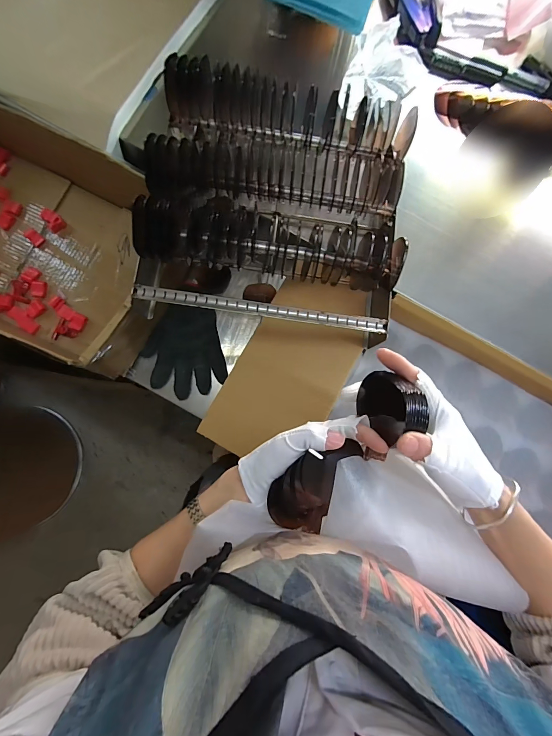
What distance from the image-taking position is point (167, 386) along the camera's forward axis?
562mm

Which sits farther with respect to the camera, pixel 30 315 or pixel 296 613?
pixel 30 315

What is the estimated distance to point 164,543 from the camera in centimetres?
30.8

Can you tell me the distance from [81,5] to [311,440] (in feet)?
2.395

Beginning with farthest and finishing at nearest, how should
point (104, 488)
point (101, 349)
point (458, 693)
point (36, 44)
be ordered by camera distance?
1. point (104, 488)
2. point (36, 44)
3. point (101, 349)
4. point (458, 693)

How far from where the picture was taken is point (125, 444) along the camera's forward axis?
1285 millimetres

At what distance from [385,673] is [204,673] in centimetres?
8.4

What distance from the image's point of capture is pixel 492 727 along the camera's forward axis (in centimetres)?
13.9

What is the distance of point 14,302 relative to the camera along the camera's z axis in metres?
0.547

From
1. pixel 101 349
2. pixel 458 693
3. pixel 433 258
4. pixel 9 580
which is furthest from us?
pixel 9 580

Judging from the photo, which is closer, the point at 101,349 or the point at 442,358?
the point at 101,349

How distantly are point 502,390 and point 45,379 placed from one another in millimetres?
1405

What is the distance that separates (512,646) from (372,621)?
0.906 feet

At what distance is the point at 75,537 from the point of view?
118.8 cm

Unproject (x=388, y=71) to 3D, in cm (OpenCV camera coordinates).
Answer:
(17.6, -46.3, 50.3)

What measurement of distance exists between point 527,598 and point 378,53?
74.0 cm

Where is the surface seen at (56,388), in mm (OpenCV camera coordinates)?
(-842, 81, 1239)

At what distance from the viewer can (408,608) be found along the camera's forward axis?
0.182 meters

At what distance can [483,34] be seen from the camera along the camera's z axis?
53.0cm

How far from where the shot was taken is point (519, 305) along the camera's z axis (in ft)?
3.047

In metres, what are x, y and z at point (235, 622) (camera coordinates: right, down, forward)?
(-0.022, 0.138, 0.175)

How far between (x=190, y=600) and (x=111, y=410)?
125.1 cm

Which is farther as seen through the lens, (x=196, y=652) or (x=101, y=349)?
(x=101, y=349)
